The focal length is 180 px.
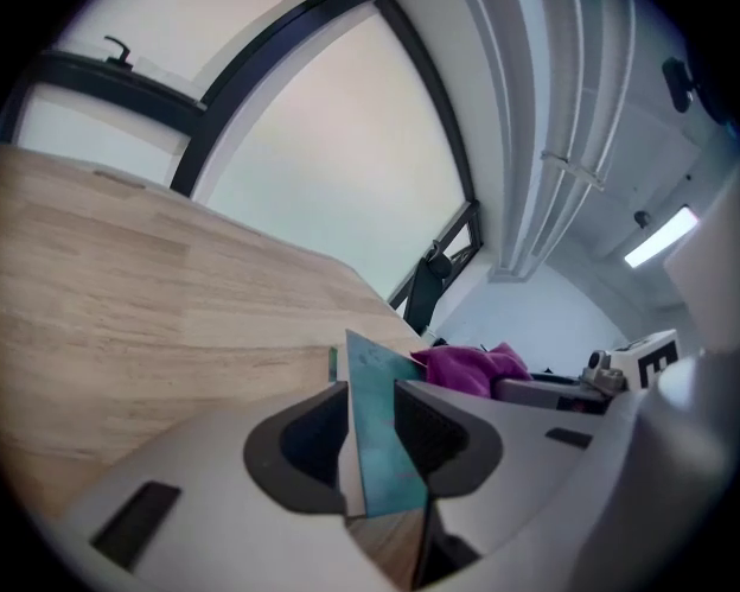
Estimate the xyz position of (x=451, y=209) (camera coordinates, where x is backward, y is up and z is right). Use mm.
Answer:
(-1420, 769, 721)

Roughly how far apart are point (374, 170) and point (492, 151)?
2.518ft

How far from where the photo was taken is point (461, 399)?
0.245 feet

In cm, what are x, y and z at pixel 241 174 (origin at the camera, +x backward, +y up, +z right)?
(-50.0, 44.9, -47.4)

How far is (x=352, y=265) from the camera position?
115.9 centimetres

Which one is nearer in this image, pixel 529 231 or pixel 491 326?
pixel 529 231

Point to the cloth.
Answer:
(466, 368)

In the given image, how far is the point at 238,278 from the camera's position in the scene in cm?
19.7

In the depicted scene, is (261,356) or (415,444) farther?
(261,356)

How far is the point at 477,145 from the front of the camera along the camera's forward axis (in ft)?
2.75

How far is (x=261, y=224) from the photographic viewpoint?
0.67 metres

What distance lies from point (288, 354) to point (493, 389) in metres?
0.20

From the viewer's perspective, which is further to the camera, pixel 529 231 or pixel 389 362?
pixel 529 231

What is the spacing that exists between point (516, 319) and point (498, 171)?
8.065 ft

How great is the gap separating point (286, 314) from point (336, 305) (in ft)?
0.40

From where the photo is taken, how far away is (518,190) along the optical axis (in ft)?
3.74

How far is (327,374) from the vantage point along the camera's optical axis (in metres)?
0.18

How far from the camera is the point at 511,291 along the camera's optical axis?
252.6 centimetres

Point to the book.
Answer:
(378,460)
